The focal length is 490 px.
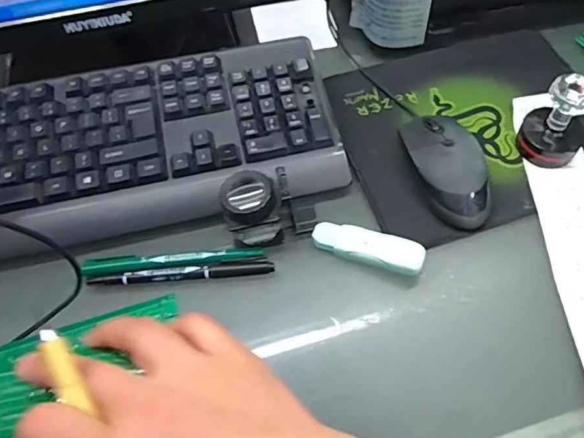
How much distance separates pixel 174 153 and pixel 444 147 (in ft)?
0.734

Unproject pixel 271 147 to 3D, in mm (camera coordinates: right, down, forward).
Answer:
(-16, -60, 418)

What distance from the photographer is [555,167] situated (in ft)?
1.353

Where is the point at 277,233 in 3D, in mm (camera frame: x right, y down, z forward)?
(-11, 12, 404)

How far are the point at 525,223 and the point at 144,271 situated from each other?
30.6 cm

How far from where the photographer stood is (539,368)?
357 mm

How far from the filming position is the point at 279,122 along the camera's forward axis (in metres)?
0.428

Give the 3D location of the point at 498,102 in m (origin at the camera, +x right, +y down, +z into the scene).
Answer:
(0.203, -0.114, 0.466)

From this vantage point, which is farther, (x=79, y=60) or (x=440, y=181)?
(x=79, y=60)

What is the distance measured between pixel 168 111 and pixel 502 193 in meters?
0.294

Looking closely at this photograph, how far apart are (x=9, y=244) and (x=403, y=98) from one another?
1.185 ft

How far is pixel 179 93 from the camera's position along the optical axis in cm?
45.2

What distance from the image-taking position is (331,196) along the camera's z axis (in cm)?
42.1

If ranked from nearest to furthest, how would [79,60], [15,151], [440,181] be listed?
[440,181] → [15,151] → [79,60]

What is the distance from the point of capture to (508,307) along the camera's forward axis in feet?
1.232

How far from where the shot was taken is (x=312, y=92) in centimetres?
45.6

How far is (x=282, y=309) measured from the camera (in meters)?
0.388

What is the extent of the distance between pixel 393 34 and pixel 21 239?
1.232 feet

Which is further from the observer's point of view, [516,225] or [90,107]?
[90,107]

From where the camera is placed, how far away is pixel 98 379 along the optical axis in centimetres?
22.1

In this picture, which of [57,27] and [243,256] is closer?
[243,256]

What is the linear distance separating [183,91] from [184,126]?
0.038 meters

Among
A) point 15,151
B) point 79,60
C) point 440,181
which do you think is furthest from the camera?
point 79,60
